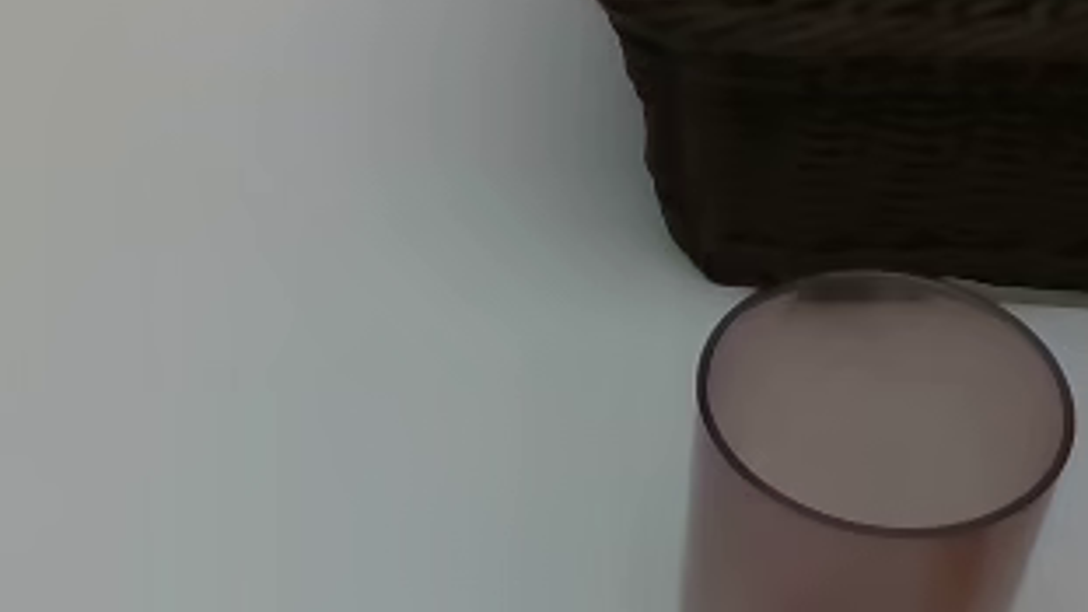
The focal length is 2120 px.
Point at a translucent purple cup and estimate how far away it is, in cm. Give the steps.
Location: (879, 452)
Endpoints: (691, 526), (1026, 549)
Size in the image = √((1026 - 691)² + (549 - 526)²) = 336 px
Actual size ≈ 6.4 cm
Distance = focal length · actual size / size in the image = 2120 · 6.4 / 336 = 40.4 cm
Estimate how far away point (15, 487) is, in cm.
50.7
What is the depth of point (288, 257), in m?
0.564
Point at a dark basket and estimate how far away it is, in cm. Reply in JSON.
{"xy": [1012, 1], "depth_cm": 47.2}
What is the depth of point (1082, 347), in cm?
55.5
